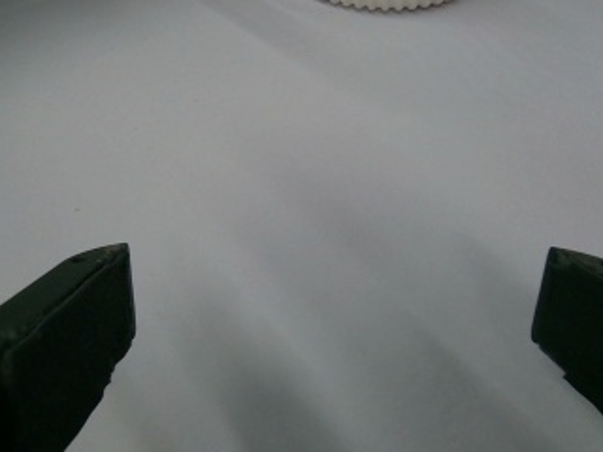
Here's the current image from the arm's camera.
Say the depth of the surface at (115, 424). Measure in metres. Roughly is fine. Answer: 0.11 metres.
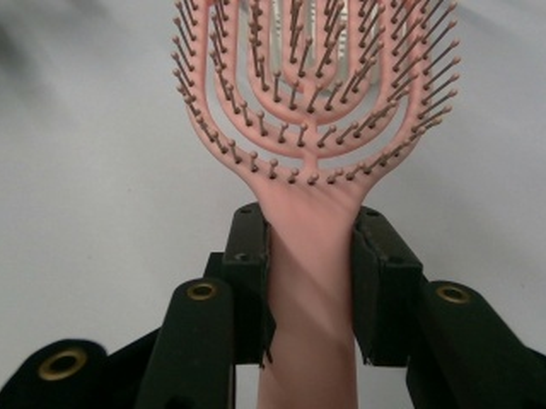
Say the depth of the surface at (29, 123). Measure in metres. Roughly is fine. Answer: 0.27 metres.
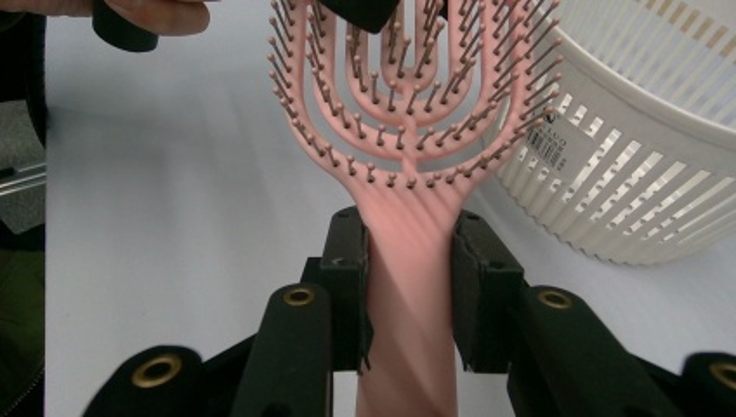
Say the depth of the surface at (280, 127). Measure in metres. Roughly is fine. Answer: 0.26 metres.
